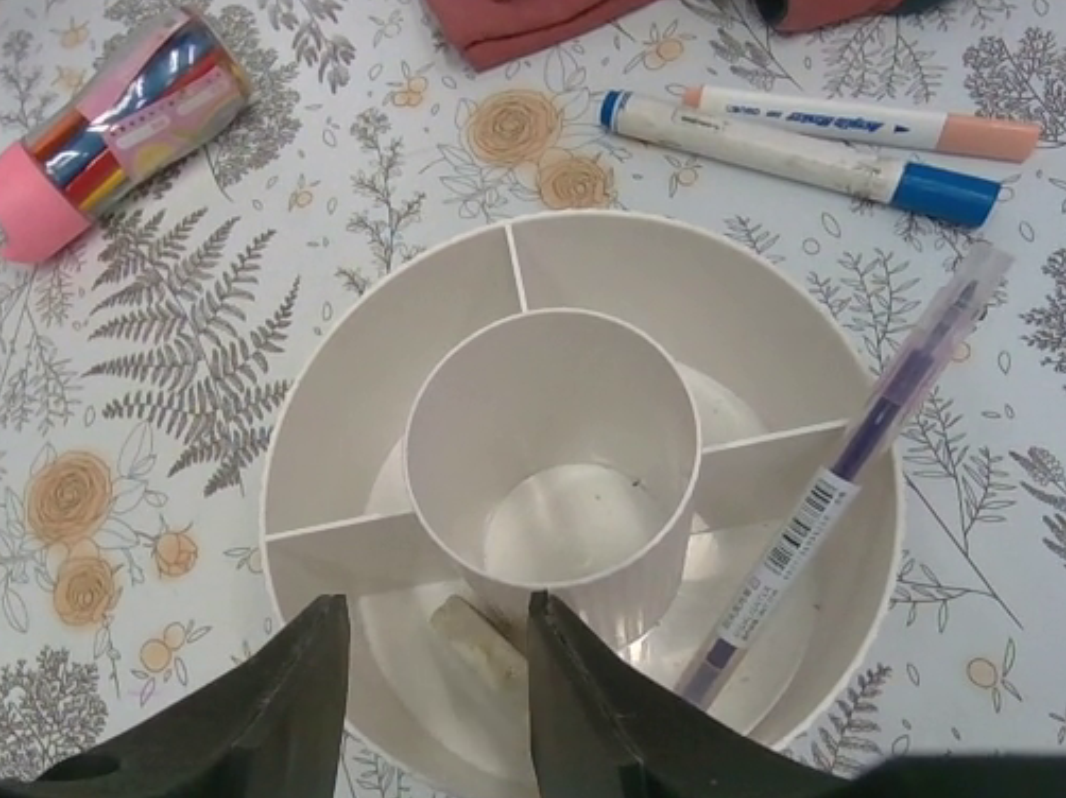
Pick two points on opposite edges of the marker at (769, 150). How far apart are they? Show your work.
Real size: about 14.1 cm
Edge pixels: (602, 109), (991, 206)
Size in the image = sqrt((991 - 602)^2 + (206 - 109)^2) = 401 px
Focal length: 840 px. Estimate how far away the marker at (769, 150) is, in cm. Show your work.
Depth = focal length * real size / size in the image = 840 * 14.1 / 401 = 29.5 cm
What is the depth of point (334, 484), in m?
0.243
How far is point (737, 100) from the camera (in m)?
0.314
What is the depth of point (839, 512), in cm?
18.3
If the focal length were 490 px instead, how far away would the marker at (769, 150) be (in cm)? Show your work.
Depth = focal length * real size / size in the image = 490 * 14.1 / 401 = 17.2 cm
